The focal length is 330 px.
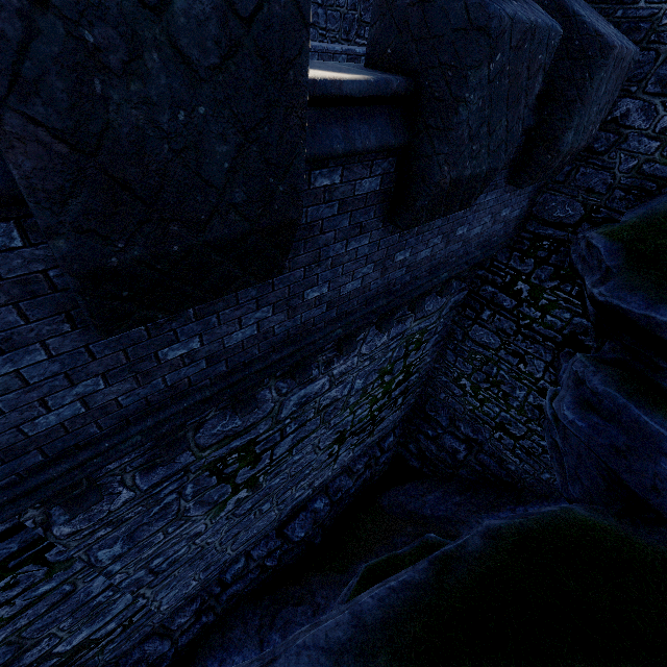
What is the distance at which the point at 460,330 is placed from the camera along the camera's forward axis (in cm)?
961

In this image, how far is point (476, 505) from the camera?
1003cm

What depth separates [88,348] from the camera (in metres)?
2.31

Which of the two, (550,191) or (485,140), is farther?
(550,191)

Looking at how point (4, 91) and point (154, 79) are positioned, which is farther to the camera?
point (154, 79)

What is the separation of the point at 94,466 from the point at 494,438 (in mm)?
10299

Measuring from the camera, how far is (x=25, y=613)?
13.9ft

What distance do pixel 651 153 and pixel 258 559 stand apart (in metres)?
12.2

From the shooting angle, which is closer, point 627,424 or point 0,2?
point 0,2

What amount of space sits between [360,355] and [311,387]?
125 centimetres

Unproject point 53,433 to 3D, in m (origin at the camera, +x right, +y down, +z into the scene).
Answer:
(-2.10, 0.75, 2.50)

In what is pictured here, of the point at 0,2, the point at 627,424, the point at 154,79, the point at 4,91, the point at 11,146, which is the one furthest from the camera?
the point at 627,424

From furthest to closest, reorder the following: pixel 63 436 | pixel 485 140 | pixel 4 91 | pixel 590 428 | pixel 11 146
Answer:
pixel 590 428 > pixel 485 140 > pixel 63 436 > pixel 11 146 > pixel 4 91

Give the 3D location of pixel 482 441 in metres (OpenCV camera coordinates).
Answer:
(4.71, 3.42, 10.58)

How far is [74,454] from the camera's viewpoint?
272 centimetres

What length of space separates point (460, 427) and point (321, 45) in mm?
10664

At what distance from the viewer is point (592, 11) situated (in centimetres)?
464

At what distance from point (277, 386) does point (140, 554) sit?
11.4 ft

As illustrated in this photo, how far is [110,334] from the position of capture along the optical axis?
2.04 metres

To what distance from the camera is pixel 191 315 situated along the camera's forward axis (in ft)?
8.96

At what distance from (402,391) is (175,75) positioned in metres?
9.72

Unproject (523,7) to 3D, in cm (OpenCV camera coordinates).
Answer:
(160, -273, 280)

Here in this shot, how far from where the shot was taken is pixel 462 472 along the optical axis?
448 inches
